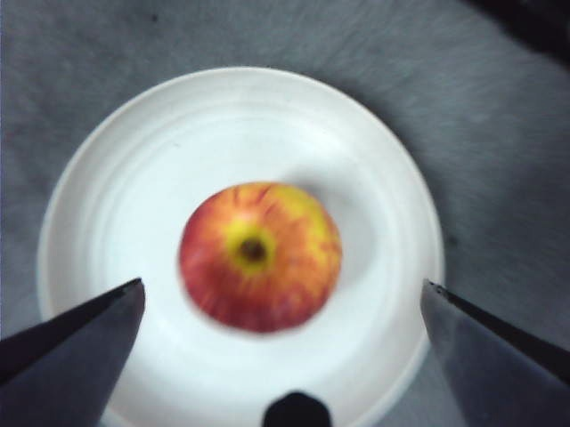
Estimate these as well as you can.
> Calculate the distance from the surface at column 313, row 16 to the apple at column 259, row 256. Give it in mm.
It comes to 155 mm.
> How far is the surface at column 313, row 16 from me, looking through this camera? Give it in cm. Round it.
I'd estimate 23 cm.
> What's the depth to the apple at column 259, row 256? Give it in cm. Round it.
Estimated at 15 cm.
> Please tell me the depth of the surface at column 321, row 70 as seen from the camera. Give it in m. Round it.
Roughly 0.23 m from the viewpoint.
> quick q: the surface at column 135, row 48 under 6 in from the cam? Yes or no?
No
